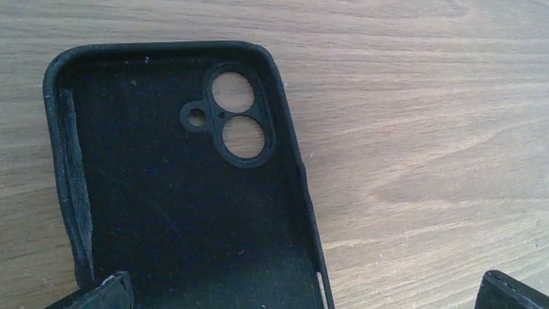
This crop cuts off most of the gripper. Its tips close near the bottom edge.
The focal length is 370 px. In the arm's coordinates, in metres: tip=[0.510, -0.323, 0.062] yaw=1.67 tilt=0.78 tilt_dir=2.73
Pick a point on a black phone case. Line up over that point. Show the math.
Black phone case: at (210, 229)
Going straight down, the gripper lands at: (253, 284)
Offset right in the image ~ -0.016 m
Offset up in the image ~ 0.020 m
Image right, in the arm's axes = (cos(yaw), sin(yaw)) = (cos(1.67), sin(1.67)) = (-0.099, 0.995)
Image up, in the arm's axes = (-sin(yaw), cos(yaw)) = (-0.995, -0.099)
Move = offset right * image right + offset up * image up = -0.016 * (-0.099, 0.995) + 0.020 * (-0.995, -0.099) = (-0.018, -0.018) m
Target = tip + move = (0.510, -0.323) + (-0.018, -0.018) = (0.492, -0.341) m
Length of the move = sqrt((-0.018)**2 + (-0.018)**2) = 0.025 m
Lined up before moving (within 0.02 m)? 0.025 >= 0.02, so no
